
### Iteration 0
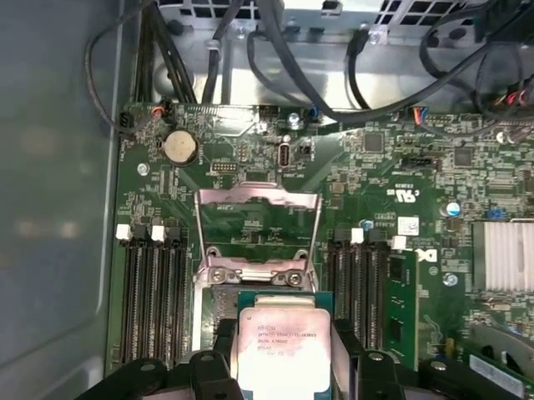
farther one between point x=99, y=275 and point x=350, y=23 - Point x=99, y=275
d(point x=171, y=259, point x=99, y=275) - 4cm

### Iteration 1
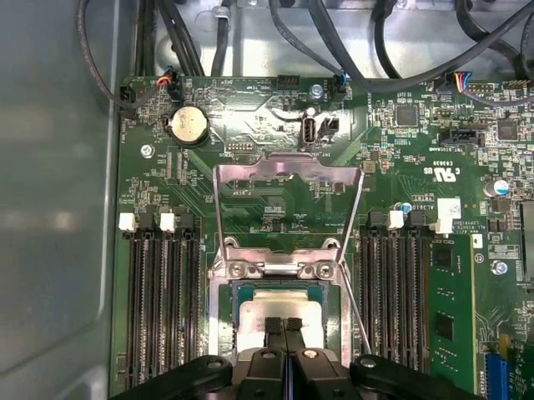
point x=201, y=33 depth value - 21cm
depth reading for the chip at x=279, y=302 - 17cm

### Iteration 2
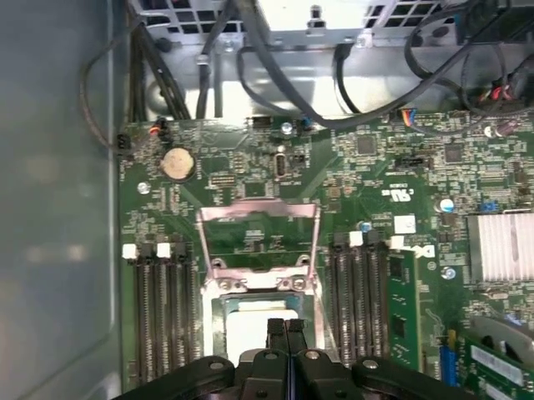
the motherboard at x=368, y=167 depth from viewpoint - 22cm
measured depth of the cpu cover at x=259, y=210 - 20cm
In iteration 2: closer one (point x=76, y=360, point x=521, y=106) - Point x=76, y=360
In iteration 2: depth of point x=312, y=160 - 22cm

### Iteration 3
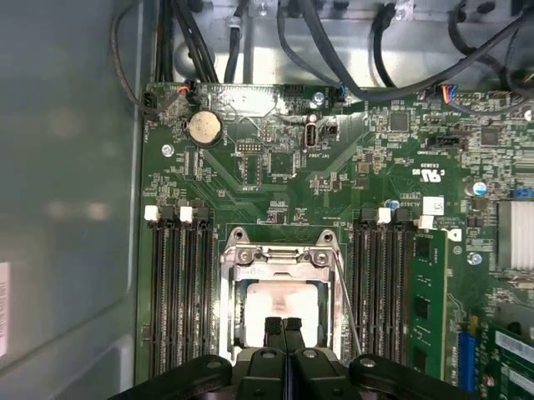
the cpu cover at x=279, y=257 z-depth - 20cm
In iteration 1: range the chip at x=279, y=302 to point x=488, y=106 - 16cm
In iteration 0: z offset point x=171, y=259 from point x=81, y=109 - 3cm
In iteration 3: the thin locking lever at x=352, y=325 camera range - 20cm
